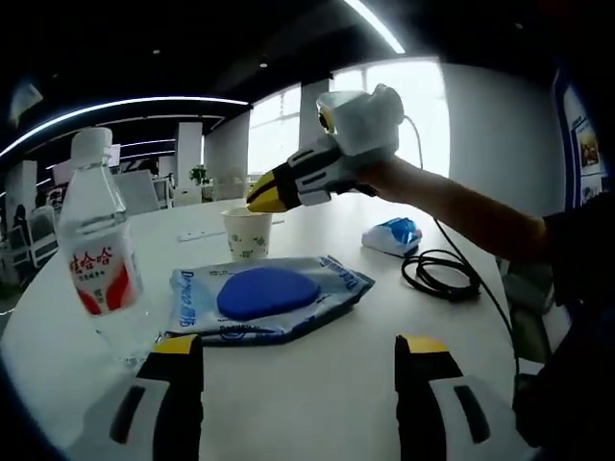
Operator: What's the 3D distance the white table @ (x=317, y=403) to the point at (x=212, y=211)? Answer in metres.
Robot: 0.748
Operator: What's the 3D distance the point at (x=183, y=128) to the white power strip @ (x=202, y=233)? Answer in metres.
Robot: 5.841
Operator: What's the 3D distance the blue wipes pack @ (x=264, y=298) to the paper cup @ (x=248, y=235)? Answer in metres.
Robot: 0.094
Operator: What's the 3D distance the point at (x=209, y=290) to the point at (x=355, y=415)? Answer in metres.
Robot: 0.185
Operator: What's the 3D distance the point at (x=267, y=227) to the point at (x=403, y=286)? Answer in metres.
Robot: 0.205
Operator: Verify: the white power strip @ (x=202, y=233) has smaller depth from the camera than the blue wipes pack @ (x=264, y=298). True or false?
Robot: false
